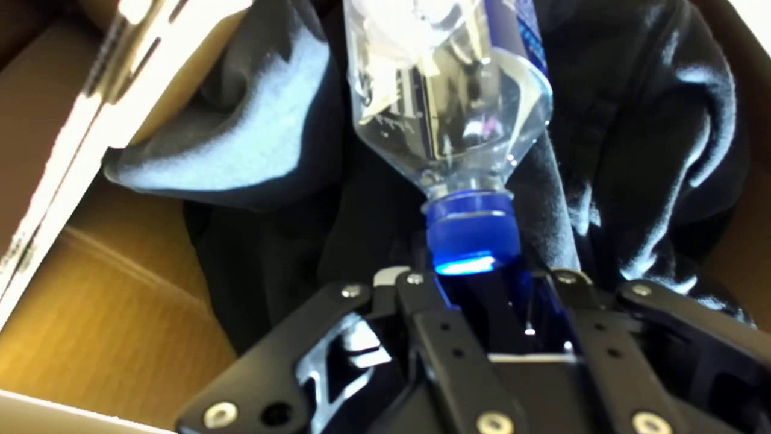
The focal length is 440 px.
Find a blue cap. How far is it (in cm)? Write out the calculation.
Location: (472, 222)
Opposite edges: (427, 238), (516, 226)
Apparent size = √((516 − 427)² + (238 − 226)²) = 90 px
True size ≈ 2.9 cm
Distance = focal length × true size ÷ apparent size = 440 × 2.9 ÷ 90 = 14.2 cm
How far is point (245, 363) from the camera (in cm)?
9.2
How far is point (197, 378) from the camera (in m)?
0.250
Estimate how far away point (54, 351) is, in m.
0.204
